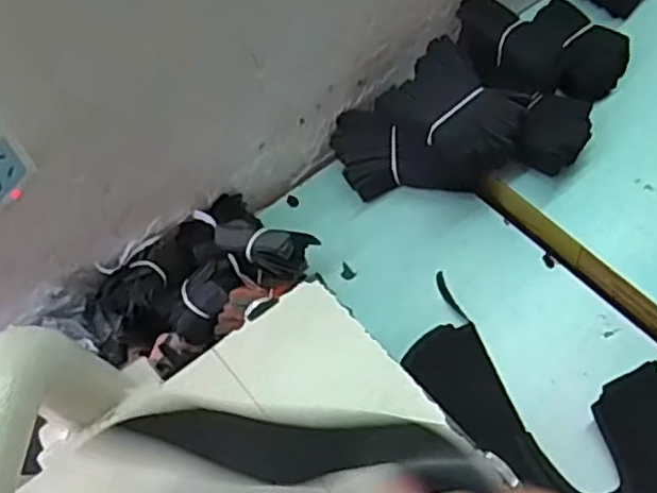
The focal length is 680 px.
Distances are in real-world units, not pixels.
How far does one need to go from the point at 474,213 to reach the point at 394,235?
3.33 inches

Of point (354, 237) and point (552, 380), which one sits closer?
point (552, 380)

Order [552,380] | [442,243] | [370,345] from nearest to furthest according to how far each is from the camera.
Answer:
[370,345]
[552,380]
[442,243]

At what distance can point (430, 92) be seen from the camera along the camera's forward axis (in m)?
0.664

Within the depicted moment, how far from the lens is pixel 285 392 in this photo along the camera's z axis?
0.467m

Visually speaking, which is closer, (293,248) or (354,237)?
(293,248)

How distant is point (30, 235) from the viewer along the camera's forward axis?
1.897ft

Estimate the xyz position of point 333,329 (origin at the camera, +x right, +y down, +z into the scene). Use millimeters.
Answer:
(5, 60, 481)

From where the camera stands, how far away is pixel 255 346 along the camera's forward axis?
1.595 feet

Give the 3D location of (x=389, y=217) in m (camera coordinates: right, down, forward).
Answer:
(0.065, -0.029, 0.698)

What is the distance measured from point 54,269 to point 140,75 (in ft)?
0.628

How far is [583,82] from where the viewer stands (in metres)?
0.708

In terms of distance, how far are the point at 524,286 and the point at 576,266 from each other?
0.060 metres

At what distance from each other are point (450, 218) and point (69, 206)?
347mm

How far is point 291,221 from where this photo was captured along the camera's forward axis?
70.6cm

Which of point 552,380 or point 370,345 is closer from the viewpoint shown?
point 370,345

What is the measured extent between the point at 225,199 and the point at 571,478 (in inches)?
16.22

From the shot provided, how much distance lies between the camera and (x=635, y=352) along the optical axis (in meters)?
0.571

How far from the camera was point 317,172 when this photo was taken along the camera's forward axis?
74.6 cm

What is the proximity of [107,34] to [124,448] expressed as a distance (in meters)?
0.285

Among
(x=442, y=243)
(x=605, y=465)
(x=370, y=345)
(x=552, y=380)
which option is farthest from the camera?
(x=442, y=243)

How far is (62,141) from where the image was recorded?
53.9 cm

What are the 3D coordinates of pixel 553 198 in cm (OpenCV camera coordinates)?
(22.8, -4.9, 66.4)
